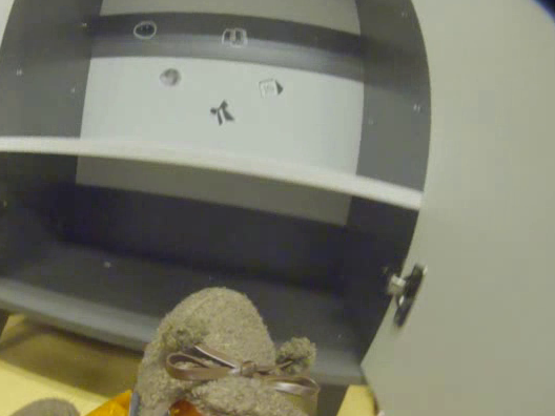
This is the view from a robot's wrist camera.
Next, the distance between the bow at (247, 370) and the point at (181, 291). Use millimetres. Approx. 288 mm
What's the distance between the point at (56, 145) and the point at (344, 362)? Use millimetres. Approx. 373 mm
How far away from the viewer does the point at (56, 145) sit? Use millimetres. Approx. 267 mm
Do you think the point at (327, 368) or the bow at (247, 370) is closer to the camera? The bow at (247, 370)
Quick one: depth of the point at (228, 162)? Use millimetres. Approx. 279 mm
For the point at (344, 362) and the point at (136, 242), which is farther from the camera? The point at (136, 242)
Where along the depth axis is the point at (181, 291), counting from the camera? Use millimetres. Approx. 386 mm
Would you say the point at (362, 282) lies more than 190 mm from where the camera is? Yes
